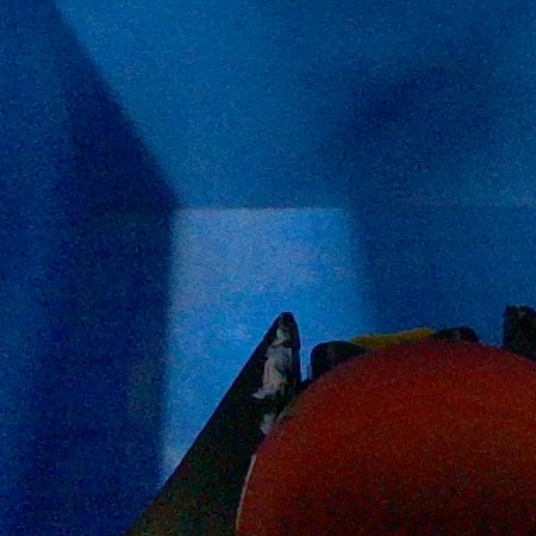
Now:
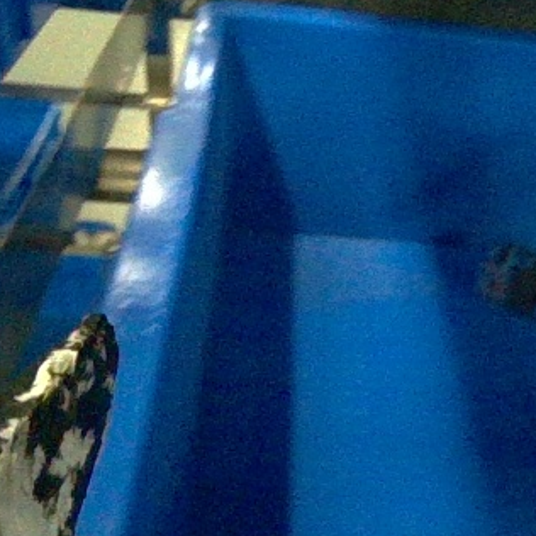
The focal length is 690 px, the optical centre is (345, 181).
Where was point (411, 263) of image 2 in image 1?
[328, 237]
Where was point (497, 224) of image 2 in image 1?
[432, 179]
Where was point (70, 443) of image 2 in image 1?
on the gripper
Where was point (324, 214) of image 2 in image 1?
[211, 183]
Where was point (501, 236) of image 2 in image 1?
[438, 192]
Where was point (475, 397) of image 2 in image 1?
hidden
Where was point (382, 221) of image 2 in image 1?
[287, 186]
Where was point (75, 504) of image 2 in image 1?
on the gripper
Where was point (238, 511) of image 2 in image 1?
out of view
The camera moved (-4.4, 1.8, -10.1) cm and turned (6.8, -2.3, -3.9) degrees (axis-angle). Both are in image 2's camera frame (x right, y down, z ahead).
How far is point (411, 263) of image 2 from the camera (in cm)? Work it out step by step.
In image 1: (328, 237)
Lens distortion: small
With the camera's turn undone = (328, 237) rotated by (-6.8, 2.3, 3.9) degrees = (349, 320)
Parallax in x = 349 - 411 = -62 px
Pixels from centre = 349 - 345 = 4 px
Depth = (focal length × move right - pixels from centre × move ahead) / parallax = (690 × (-4.4) - 4 × (-10.1)) / (-62) = (-3036 - (-40.4)) / (-62) = -2995.6 / (-62) = 48.3 cm
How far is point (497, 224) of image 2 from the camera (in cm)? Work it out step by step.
In image 1: (432, 179)
Lens distortion: small
With the camera's turn undone = (432, 179) rotated by (-6.8, 2.3, 3.9) degrees = (458, 268)
Parallax in y = 268 - 224 = 44 px
Pixels from centre = 268 - 181 = 87 px
Depth = (focal length × move down - pixels from centre × move ahead) / parallax = (690 × 1.8 - 87 × (-10.1)) / 44 = (1242 - (-878.7)) / 44 = 2120.7 / 44 = 48.2 cm
